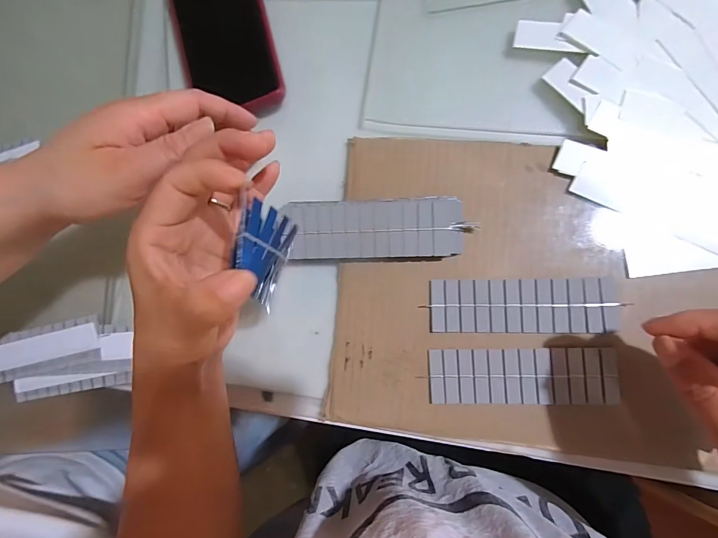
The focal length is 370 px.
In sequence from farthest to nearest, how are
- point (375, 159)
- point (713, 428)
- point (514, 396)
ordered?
point (375, 159)
point (514, 396)
point (713, 428)

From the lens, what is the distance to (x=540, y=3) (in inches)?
11.25

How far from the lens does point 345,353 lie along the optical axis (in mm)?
286

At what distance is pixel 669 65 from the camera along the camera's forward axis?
26.3 cm

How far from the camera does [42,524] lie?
29.0cm

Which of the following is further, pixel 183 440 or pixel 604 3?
pixel 604 3

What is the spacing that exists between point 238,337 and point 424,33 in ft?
0.945

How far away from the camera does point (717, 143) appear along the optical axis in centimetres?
25.3

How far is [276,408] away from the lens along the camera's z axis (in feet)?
0.984

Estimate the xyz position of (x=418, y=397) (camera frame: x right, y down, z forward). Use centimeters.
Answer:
(4.5, 9.7, 27.2)

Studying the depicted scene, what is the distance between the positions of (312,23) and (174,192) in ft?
0.727

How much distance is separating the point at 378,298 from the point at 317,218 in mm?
78

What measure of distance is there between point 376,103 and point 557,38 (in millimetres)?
140

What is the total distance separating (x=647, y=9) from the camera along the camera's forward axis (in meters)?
0.272

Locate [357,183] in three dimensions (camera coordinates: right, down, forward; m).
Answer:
(-0.001, -0.068, 0.297)

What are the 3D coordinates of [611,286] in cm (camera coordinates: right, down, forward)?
(17.9, 1.3, 25.8)

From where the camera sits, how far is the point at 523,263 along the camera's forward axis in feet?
0.894

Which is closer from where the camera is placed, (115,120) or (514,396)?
(115,120)

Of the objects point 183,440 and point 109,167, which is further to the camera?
point 183,440

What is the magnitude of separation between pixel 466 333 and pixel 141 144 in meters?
0.245

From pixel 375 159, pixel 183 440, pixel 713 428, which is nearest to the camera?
pixel 713 428

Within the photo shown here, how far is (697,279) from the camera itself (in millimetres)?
251

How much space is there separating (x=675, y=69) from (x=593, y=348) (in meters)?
0.204
